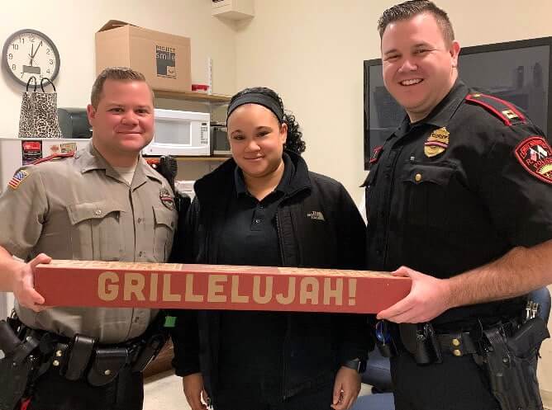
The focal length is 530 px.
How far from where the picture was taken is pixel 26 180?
153 centimetres

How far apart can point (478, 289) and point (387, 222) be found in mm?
302

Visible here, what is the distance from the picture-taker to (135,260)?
160cm

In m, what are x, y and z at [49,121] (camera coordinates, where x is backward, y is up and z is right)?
(-3.09, 0.49, -1.33)

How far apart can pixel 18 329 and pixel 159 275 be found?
617 mm

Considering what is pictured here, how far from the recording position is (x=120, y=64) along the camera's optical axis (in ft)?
12.2

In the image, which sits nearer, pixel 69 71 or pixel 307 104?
pixel 69 71

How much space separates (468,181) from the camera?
1.29m

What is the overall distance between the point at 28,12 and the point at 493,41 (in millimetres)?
3023

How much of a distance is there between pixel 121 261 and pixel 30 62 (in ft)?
8.13

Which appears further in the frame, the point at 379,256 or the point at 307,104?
the point at 307,104

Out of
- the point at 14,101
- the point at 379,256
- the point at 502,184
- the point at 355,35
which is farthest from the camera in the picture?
the point at 355,35

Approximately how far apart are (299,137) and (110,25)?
2529 mm

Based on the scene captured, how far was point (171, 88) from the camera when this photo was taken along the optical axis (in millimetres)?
3939

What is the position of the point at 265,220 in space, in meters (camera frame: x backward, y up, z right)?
(-1.60, -0.05, -0.03)

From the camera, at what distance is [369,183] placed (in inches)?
62.6

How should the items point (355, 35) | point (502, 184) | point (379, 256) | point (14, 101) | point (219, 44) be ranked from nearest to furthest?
point (502, 184) < point (379, 256) < point (14, 101) < point (355, 35) < point (219, 44)

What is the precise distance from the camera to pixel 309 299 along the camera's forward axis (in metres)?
1.29

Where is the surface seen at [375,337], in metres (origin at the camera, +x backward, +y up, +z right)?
(-1.54, -0.39, 0.29)

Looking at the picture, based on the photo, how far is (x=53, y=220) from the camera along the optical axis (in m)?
1.55

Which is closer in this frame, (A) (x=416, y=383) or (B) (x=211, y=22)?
(A) (x=416, y=383)

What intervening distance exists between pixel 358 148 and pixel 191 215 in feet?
8.36

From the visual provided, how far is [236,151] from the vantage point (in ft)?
5.32
